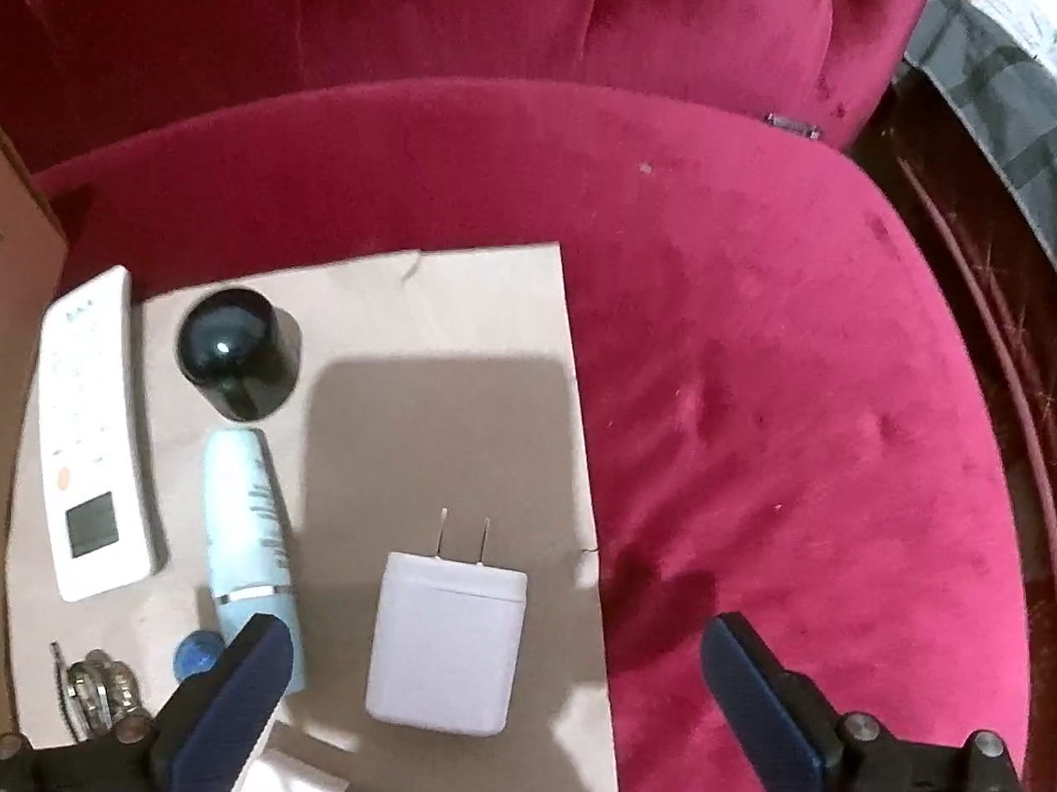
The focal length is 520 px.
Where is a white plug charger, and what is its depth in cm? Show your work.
Pixel: (445, 658)
Opposite edges: (377, 611), (522, 634)
Span in the image = √((522 − 377)² + (634 − 611)²) = 147 px
Physical span ≈ 4.2 cm
Distance = focal length × physical span / span in the image = 520 × 4.2 / 147 = 14.9 cm
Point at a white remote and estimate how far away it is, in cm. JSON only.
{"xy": [94, 434], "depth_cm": 14.8}
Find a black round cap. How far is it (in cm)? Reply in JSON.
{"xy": [237, 354], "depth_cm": 14.4}
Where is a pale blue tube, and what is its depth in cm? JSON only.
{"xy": [250, 536], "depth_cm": 14.4}
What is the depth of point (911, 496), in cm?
20.3
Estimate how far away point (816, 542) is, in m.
0.190
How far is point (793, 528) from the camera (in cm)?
19.0
